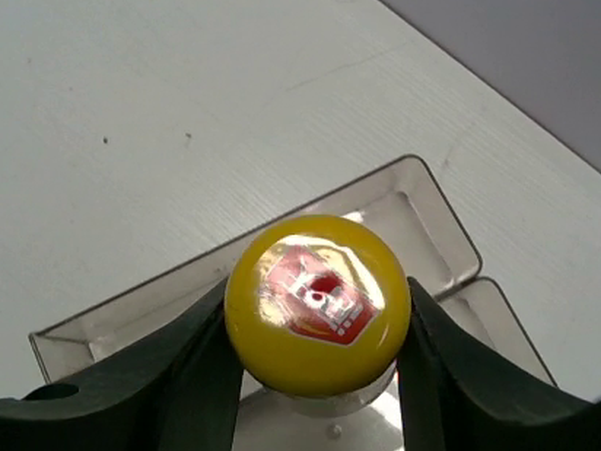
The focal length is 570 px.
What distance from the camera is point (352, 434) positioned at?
34.1 cm

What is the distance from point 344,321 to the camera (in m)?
0.106

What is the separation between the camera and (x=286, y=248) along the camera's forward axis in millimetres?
114

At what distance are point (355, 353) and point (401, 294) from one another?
16mm

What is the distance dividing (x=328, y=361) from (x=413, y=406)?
0.98 inches

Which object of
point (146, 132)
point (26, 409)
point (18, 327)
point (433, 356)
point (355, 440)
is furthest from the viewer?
point (146, 132)

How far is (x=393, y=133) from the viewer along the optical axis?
0.389 m

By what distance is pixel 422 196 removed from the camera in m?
0.351

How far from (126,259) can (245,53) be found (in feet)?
0.536

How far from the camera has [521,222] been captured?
1.217 feet

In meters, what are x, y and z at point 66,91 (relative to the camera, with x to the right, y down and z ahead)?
(-0.159, -0.092, 0.403)

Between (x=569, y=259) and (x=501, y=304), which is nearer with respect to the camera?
(x=501, y=304)

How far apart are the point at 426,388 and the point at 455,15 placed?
32.2 centimetres

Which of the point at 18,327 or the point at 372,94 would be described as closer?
the point at 18,327

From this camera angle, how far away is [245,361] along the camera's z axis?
0.109 meters

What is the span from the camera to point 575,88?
1.099 ft

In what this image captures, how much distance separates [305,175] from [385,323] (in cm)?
28.1

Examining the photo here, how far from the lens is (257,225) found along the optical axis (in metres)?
0.375

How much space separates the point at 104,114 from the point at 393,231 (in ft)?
0.690

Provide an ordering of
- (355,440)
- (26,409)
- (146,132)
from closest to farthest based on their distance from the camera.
(26,409), (355,440), (146,132)

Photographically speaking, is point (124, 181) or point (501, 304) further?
point (124, 181)

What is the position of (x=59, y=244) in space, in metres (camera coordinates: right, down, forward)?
(-0.153, 0.012, 0.376)

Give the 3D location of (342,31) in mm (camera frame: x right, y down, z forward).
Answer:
(30, -139, 409)
